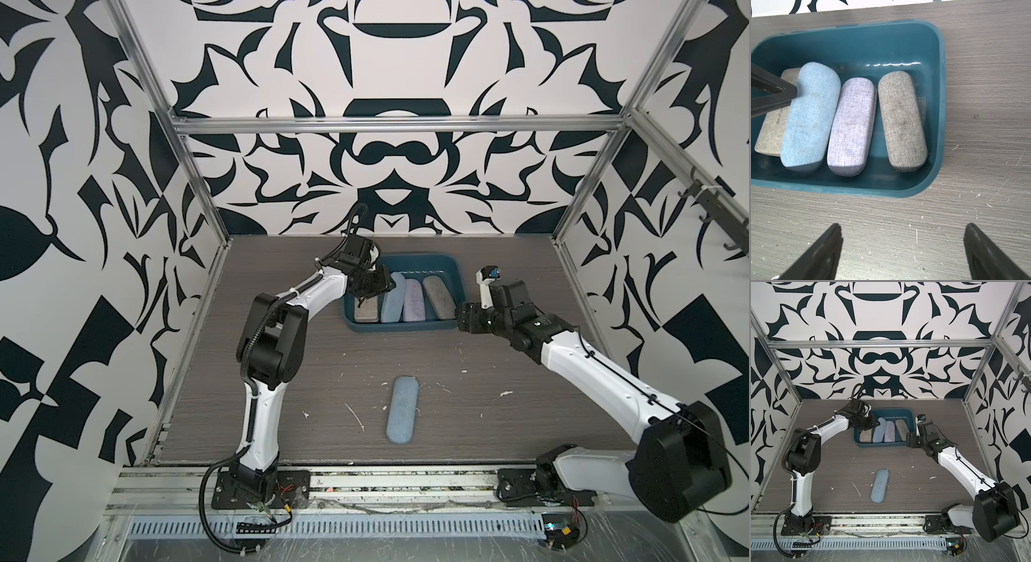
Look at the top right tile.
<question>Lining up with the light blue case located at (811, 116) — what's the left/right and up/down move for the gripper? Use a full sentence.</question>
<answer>To line the gripper up with the light blue case located at (811, 116), it should move 5.7 inches to the left and 0.6 inches up.</answer>
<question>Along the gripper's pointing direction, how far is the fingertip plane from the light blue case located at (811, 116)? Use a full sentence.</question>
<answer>The light blue case located at (811, 116) lies ahead of the gripper tips, along the gripper axis, by 6.3 inches.</answer>
